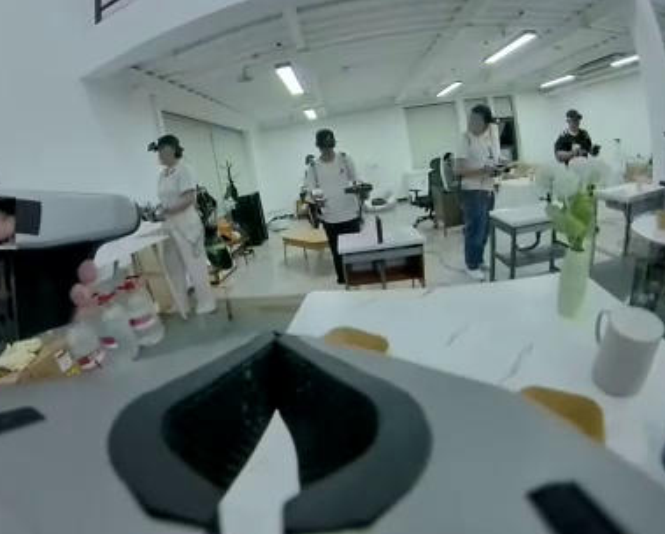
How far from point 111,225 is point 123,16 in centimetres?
267.7

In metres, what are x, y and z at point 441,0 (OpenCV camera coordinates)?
(1.286, -2.611, 1.844)

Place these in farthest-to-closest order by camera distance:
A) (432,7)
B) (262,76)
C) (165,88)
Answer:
(262,76)
(165,88)
(432,7)

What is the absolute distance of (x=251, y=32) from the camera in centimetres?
189.1

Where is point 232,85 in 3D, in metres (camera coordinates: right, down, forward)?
(-1.441, -2.687, 3.138)

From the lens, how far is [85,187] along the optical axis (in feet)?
5.285

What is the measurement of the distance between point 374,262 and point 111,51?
2921 mm

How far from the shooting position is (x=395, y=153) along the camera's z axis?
17.606 ft

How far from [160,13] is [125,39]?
40.1 cm

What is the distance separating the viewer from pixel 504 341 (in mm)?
438

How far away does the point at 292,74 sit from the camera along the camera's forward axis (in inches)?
100.23

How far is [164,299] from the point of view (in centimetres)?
218.1

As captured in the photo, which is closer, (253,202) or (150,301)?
(150,301)

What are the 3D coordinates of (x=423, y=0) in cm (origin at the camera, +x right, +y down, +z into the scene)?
(107.8, -257.7, 183.2)

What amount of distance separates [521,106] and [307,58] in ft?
16.995

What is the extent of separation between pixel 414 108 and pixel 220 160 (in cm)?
423.2

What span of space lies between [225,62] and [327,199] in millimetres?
2196

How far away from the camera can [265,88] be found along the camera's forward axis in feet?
11.673

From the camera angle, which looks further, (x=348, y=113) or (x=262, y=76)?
(x=348, y=113)

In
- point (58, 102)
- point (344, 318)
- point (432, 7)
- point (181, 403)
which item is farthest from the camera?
point (432, 7)

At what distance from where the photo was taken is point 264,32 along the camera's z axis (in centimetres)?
194.4

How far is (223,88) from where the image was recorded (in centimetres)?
317.9

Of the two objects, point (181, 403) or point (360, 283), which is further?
point (360, 283)
